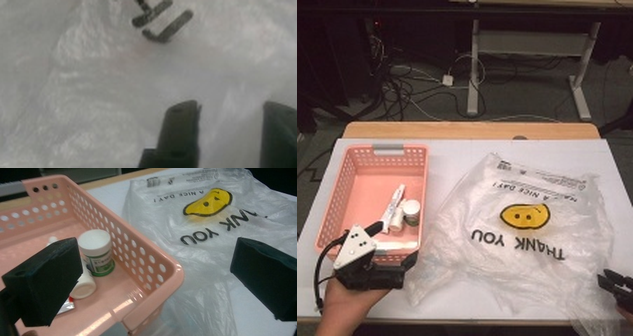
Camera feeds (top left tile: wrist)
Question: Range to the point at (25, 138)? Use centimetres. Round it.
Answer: Close to 19 centimetres.

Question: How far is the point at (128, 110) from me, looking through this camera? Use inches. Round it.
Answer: 7 inches, roughly.

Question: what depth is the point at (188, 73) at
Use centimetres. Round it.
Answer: I'd say 18 centimetres.

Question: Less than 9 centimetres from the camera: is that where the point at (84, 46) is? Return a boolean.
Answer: false

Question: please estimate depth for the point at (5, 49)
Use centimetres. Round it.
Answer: 23 centimetres, roughly.

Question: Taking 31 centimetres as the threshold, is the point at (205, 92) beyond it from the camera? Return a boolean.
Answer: false

